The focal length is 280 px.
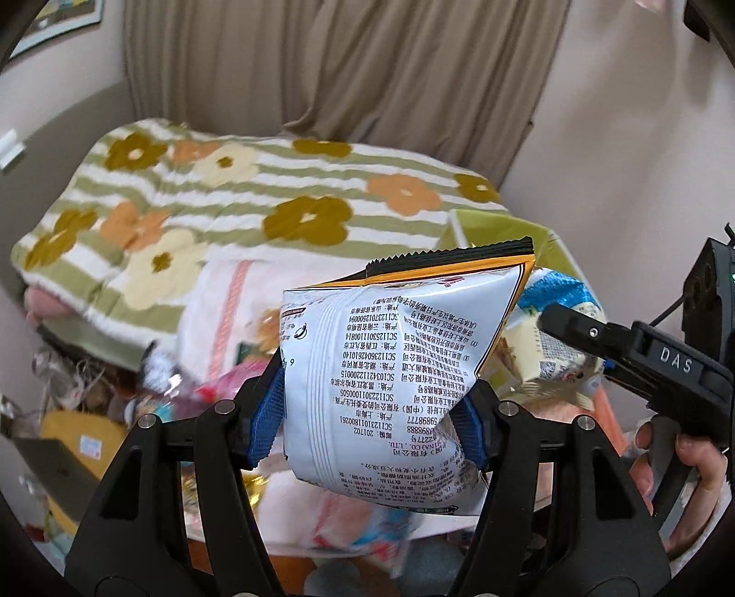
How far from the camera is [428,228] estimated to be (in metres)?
0.948

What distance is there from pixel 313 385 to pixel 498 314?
6.4 cm

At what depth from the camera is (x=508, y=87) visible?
106.5 centimetres

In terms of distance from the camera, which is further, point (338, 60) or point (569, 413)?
point (338, 60)

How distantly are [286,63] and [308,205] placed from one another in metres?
0.838

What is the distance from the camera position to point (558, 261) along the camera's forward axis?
473mm

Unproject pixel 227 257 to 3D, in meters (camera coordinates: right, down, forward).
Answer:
(-0.365, -0.061, 0.669)

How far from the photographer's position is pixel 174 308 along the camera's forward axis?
1.792 ft

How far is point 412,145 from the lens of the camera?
140.2 cm

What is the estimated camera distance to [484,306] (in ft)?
0.268

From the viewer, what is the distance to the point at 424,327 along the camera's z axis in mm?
87

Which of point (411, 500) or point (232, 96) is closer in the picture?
point (411, 500)

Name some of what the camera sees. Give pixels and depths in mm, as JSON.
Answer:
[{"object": "white snack bag", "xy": [395, 372], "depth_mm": 80}]

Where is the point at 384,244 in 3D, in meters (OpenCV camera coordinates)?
(0.051, -0.111, 0.855)

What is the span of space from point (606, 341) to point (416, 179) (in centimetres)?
112.2

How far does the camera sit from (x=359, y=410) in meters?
0.080

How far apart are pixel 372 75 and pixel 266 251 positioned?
39.98 inches

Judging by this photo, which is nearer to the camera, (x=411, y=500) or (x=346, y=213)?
(x=411, y=500)
